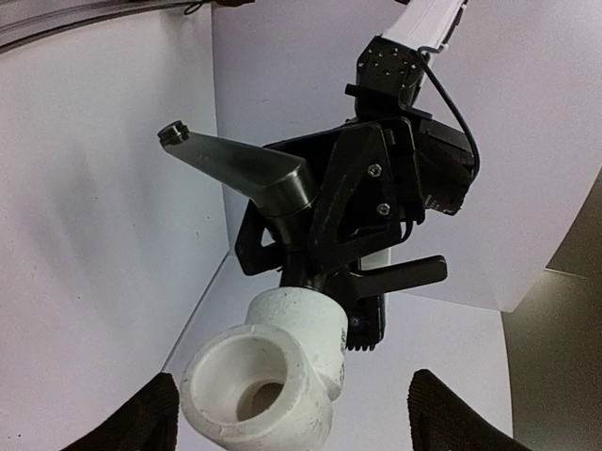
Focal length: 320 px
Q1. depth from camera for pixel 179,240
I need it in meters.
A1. 0.684 meters

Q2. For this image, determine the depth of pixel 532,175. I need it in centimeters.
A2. 61.9 centimeters

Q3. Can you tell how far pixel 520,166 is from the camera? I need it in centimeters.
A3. 61.9 centimeters

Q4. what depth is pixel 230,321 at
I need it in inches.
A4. 33.8 inches

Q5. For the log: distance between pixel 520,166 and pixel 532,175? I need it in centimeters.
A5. 4.3 centimeters

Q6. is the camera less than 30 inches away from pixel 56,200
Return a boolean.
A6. true

